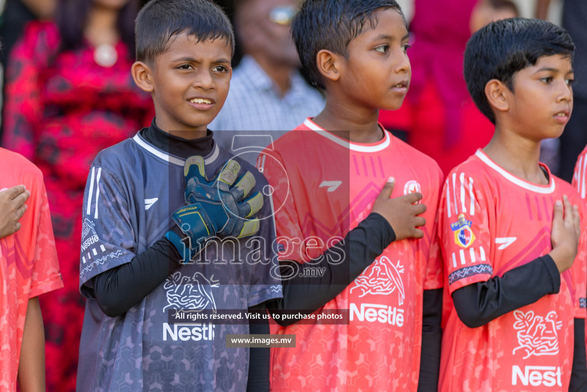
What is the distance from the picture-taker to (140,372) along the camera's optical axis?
5070mm

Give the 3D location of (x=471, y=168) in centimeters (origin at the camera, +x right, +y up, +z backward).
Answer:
(47, 7, -575)

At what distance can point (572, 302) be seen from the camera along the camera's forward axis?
573cm

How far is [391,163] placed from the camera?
227 inches

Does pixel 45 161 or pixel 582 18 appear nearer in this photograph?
pixel 45 161

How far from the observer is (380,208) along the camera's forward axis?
552 cm

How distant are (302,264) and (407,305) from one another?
0.33m

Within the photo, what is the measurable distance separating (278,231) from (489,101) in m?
0.82

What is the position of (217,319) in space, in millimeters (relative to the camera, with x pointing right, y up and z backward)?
(-182, -294, -5200)

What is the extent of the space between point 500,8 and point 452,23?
20.1 inches

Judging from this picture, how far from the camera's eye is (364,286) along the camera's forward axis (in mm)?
5508

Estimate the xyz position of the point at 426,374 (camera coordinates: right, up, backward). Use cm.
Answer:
(35, -47, -571)

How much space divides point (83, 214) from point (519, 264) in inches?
46.0

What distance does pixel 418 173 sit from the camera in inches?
228

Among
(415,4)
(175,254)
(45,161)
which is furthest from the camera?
(415,4)

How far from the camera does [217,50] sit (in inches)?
214

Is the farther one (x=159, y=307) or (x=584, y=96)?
(x=584, y=96)

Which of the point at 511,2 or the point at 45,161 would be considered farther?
the point at 511,2

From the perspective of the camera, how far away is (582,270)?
5.81 m

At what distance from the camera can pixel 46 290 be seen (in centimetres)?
547

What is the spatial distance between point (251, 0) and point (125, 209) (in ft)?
16.2

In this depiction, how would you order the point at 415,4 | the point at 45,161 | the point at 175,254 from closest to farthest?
the point at 175,254, the point at 45,161, the point at 415,4

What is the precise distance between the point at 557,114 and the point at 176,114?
108 centimetres
